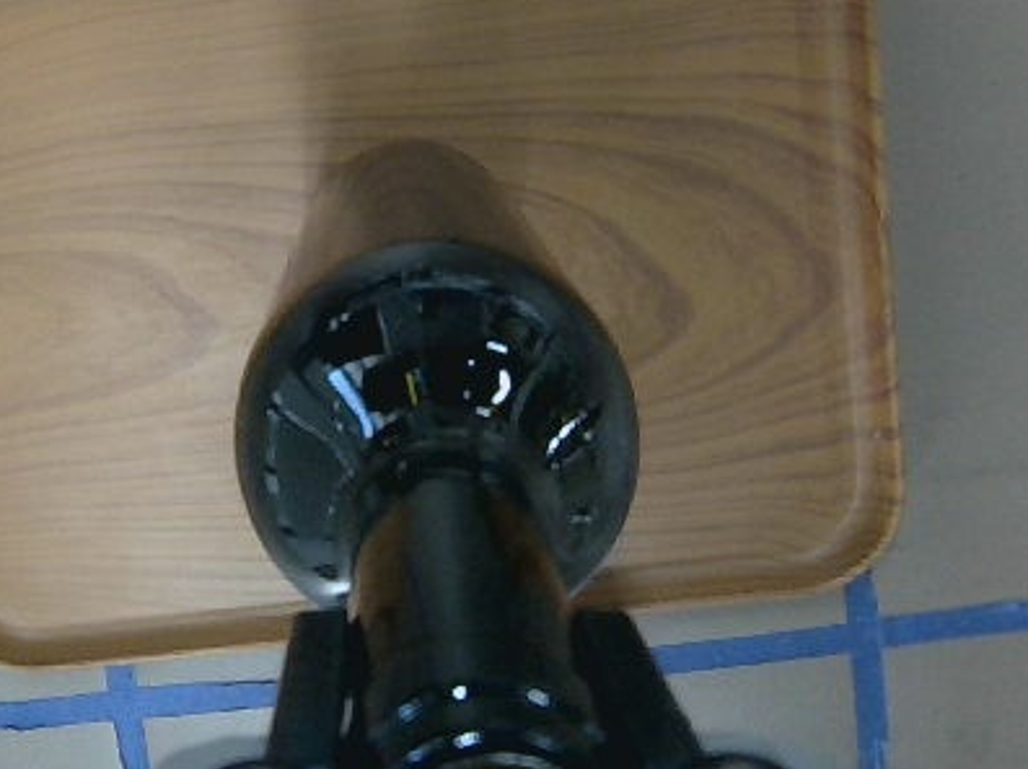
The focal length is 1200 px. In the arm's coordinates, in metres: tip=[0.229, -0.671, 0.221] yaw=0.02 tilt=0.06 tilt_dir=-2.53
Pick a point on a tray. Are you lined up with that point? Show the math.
Tray: at (91, 135)
Where the gripper would land: (459, 685)
Offset right in the picture ≈ -0.108 m
Offset up in the picture ≈ 0.066 m
Picture right, in the arm's axes = (cos(yaw), sin(yaw)) = (cos(0.02), sin(0.02)) = (1.000, 0.020)
Picture up, in the arm's axes = (-sin(yaw), cos(yaw)) = (-0.020, 1.000)
Move = offset right * picture right + offset up * picture up = -0.108 * (1.000, 0.020) + 0.066 * (-0.020, 1.000) = (-0.109, 0.064) m
Target = tip + move = (0.229, -0.671) + (-0.109, 0.064) = (0.120, -0.607) m
Length of the move = sqrt((-0.109)^2 + 0.064^2) = 0.126 m
Lined up (within 0.02 m)? 0.126 >= 0.02, so no
